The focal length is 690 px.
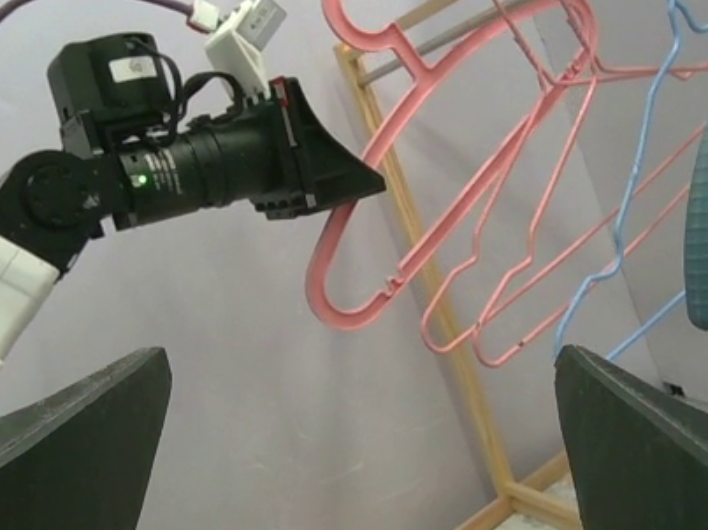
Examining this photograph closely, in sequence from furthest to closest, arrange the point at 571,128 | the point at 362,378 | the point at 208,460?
the point at 571,128 → the point at 362,378 → the point at 208,460

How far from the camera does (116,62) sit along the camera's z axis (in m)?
0.431

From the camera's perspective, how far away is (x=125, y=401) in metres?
0.124

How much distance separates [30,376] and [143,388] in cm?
62.9

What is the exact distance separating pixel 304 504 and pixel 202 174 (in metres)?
0.484

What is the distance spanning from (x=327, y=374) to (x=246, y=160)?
0.386 metres

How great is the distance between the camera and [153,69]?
0.445 m

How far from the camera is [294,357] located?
2.586ft

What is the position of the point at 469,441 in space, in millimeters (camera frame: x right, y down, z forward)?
(149, 227, 880)

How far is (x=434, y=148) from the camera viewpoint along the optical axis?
83.7 cm

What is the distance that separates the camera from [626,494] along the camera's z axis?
0.108 metres

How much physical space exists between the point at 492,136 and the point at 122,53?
53.8 cm

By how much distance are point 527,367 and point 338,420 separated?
0.269 metres

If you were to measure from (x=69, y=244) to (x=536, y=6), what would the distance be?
37.3 cm

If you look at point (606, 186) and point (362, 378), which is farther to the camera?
point (606, 186)

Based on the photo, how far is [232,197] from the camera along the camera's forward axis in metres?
0.483

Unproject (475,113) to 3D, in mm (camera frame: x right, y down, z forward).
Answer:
(150, -188, 855)

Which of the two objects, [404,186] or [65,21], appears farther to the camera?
[404,186]

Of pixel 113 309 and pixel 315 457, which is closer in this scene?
pixel 113 309

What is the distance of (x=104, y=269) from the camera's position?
71.0 cm

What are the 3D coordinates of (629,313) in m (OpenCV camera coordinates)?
(0.390, 0.068, 0.966)

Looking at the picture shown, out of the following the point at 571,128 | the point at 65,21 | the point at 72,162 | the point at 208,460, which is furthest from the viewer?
the point at 571,128

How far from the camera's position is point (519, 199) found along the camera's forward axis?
88.6 cm
